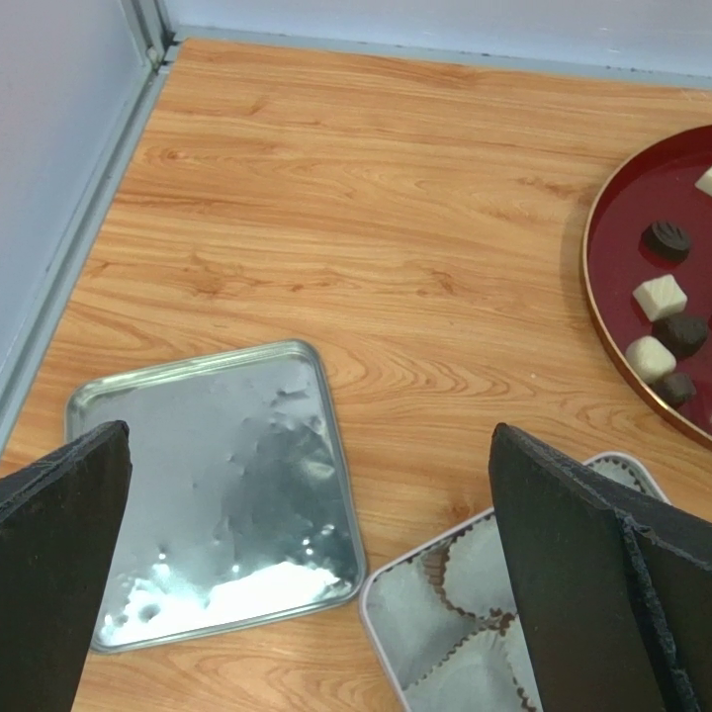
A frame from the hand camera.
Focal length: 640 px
> Someone directly in front of the camera, looking back at it, wants to face the tin lid. Should they turn left or right?
A. right
B. left
A
> Was the camera aimed too far right to have the tin lid centred?
A. yes
B. no
A
